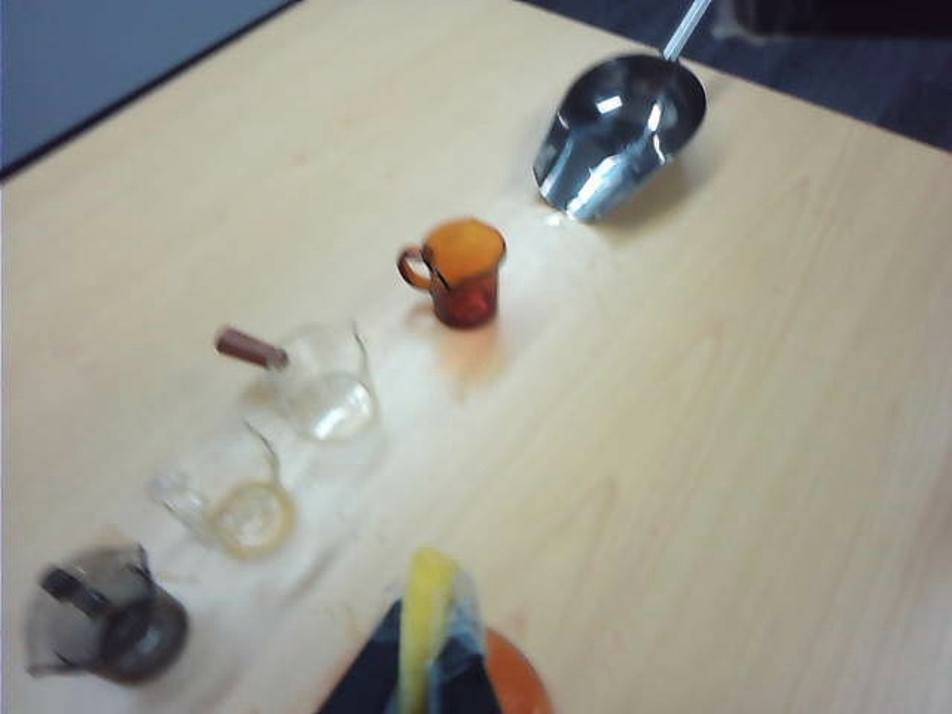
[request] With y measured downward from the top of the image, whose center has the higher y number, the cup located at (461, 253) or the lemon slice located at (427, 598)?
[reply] The lemon slice.
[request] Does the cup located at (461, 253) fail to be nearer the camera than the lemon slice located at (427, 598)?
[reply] Yes.
